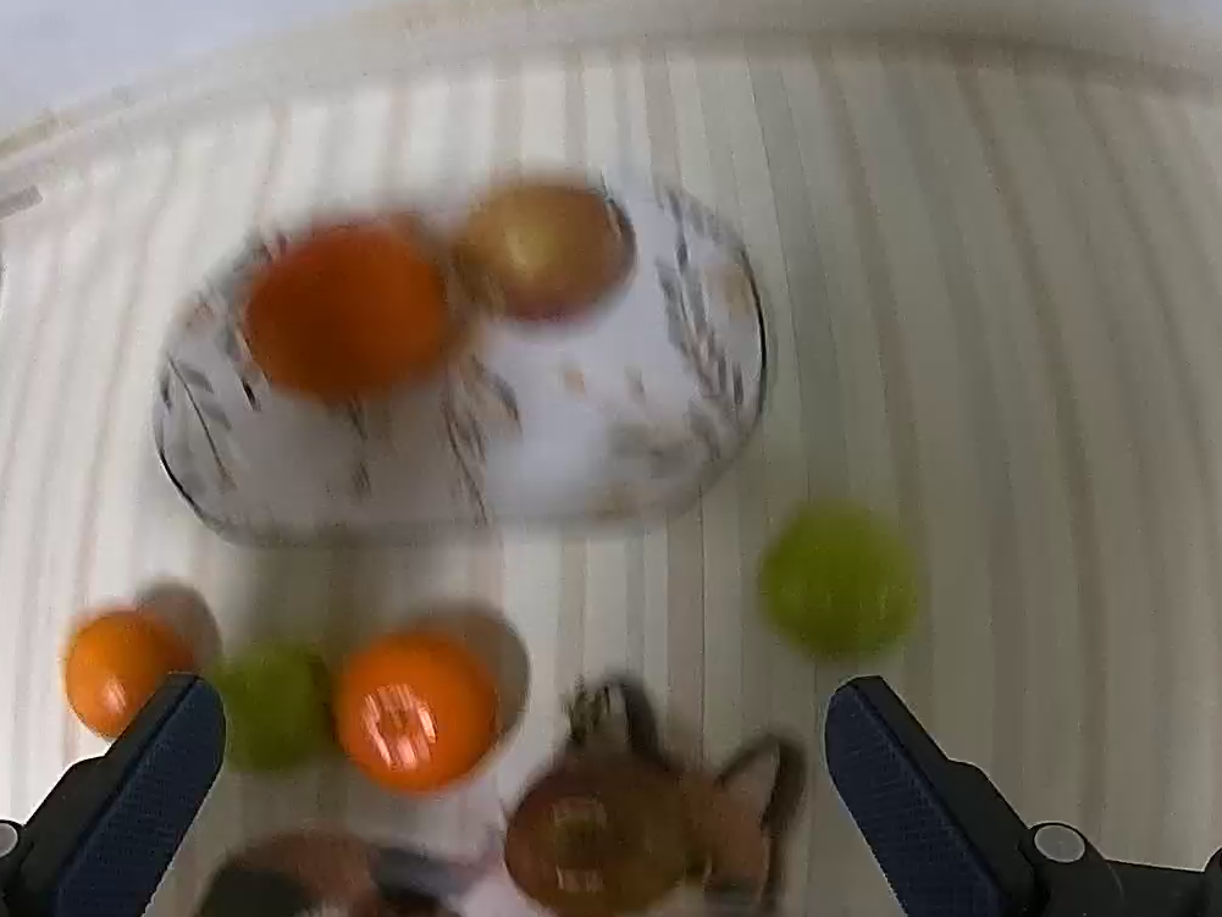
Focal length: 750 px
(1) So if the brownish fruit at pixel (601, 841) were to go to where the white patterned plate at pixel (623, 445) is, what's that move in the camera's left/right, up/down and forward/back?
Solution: Right by 15 mm; up by 132 mm; forward by 77 mm.
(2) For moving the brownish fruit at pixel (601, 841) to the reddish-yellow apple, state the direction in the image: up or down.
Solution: Up.
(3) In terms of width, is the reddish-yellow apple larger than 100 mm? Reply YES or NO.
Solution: NO.
